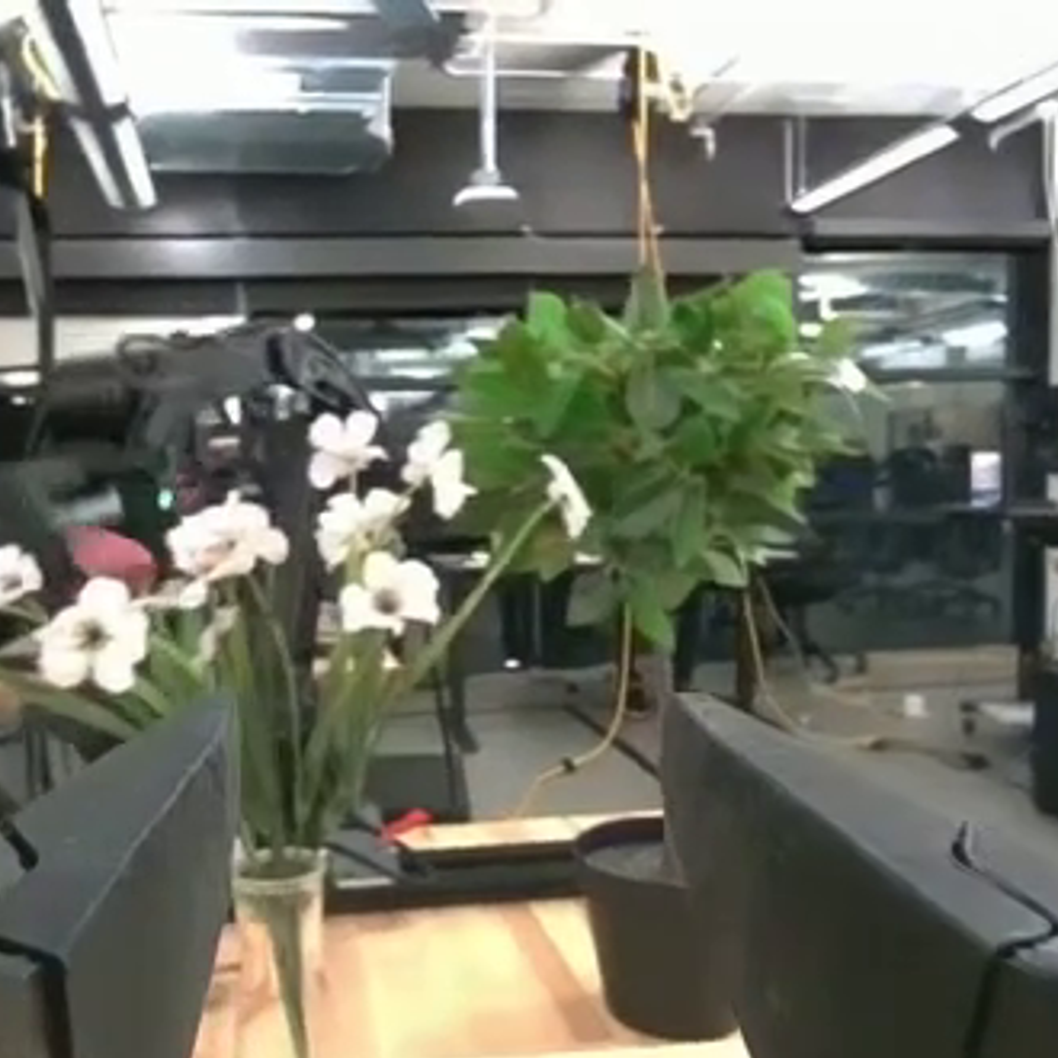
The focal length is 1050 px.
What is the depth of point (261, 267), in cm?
478.7
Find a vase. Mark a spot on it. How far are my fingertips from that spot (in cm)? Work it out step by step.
Where the fingertips would meet: pixel (479, 749), depth ≈ 10.9 cm
Vase: pixel (277, 880), depth ≈ 46.8 cm
Forward = object depth - fingertip depth = 46.8 - 10.9 = 35.9 cm
Right of the fingertips ≈ -5.5 cm
Down from the fingertips ≈ 12.0 cm
Distance = √(forward² + right² + down²) = √(35.9² + (-5.5)² + 12.0²) = 38.2 cm
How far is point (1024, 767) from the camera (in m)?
3.891
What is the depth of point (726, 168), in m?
4.985
